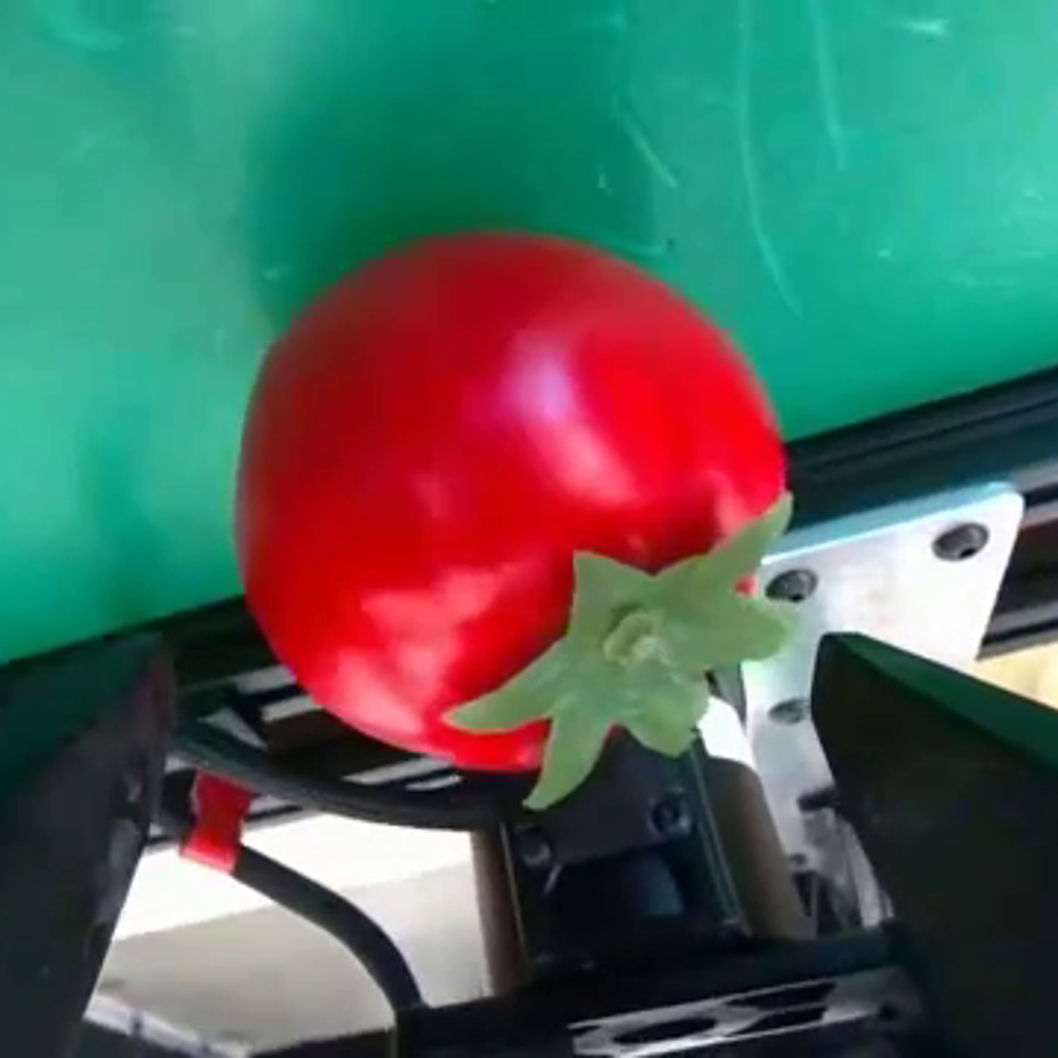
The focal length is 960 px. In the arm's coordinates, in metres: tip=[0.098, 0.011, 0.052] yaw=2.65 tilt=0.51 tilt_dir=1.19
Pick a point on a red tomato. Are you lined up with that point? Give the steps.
Red tomato: pixel (504, 504)
Where the gripper would land: (468, 315)
Error right in the image ≈ -0.002 m
Error up in the image ≈ 0.021 m (measured in the arm's xy plane; from this camera angle, the point appears below the landing spot)
Image right, in the arm's axes = (cos(yaw), sin(yaw)) = (cos(2.65), sin(2.65)) = (-0.882, 0.472)
Image up, in the arm's axes = (-sin(yaw), cos(yaw)) = (-0.472, -0.882)
Move = error right × image right + error up × image up = -0.002 × (-0.882, 0.472) + 0.021 × (-0.472, -0.882) = (-0.008, -0.019) m
Target = tip + move = (0.098, 0.011) + (-0.008, -0.019) = (0.090, -0.008) m
Length of the move = √((-0.008)² + (-0.019)²) = 0.021 m
Lined up (within 0.02 m)? 0.021 ≥ 0.02, so no
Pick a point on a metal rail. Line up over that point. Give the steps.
Metal rail: pixel (1021, 483)
Where the gripper would land: (468, 315)
Error right in the image ≈ 0.108 m
Error up in the image ≈ -0.039 m
Image right, in the arm's axes = (cos(yaw), sin(yaw)) = (cos(2.65), sin(2.65)) = (-0.882, 0.472)
Image up, in the arm's axes = (-sin(yaw), cos(yaw)) = (-0.472, -0.882)
Move = error right × image right + error up × image up = 0.108 × (-0.882, 0.472) + (-0.039) × (-0.472, -0.882) = (-0.077, 0.085) m
Target = tip + move = (0.098, 0.011) + (-0.077, 0.085) = (0.021, 0.096) m
Length of the move = √((-0.077)² + 0.085²) = 0.115 m
Lined up to begin with (within 0.02 m)? 0.115 ≥ 0.02, so no
